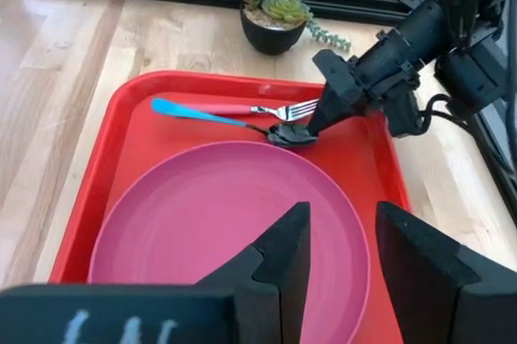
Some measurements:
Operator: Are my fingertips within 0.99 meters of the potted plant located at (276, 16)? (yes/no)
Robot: yes
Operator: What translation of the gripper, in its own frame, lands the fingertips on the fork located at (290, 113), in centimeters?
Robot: 3.7 centimeters to the left / 5.1 centimeters down / 35.5 centimeters forward
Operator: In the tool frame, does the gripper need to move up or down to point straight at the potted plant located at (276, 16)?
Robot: up
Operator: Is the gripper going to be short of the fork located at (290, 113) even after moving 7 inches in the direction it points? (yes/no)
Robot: yes
